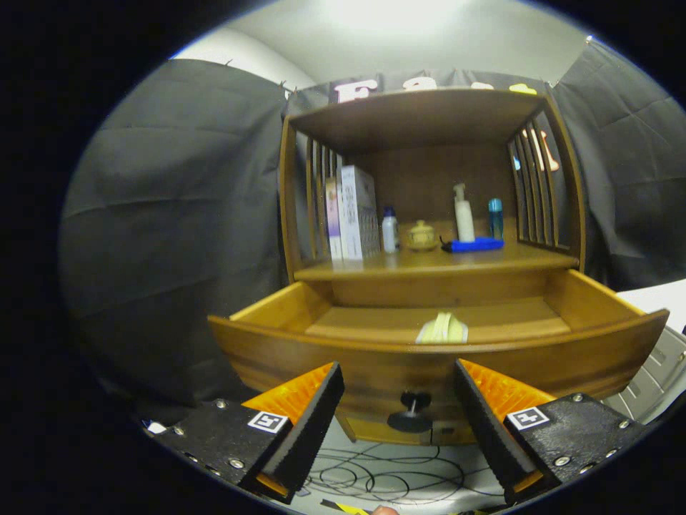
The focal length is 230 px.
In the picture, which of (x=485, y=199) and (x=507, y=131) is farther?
(x=485, y=199)

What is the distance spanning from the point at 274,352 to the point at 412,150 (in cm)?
70.9

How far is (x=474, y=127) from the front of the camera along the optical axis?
17.15 inches

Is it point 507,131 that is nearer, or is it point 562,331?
point 562,331

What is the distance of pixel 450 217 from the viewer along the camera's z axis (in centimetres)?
63.0

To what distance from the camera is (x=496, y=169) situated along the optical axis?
21.57 inches

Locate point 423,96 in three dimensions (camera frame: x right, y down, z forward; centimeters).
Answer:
(12.4, -35.2, 31.9)

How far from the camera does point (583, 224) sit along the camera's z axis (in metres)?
0.23

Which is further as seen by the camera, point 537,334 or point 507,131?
point 507,131

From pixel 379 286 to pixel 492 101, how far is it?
1.683 feet

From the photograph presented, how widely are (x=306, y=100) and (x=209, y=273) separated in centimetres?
124.2

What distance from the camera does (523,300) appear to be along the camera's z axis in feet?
1.20

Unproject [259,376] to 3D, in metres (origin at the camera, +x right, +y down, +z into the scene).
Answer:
(-0.106, 0.154, 0.229)

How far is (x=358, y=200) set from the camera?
526 millimetres

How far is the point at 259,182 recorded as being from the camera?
1.03 meters

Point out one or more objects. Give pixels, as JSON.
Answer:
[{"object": "drawer", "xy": [431, 343]}, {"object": "countertop", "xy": [431, 261]}]

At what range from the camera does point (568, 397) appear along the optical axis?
4.3 centimetres

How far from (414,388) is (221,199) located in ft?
3.38
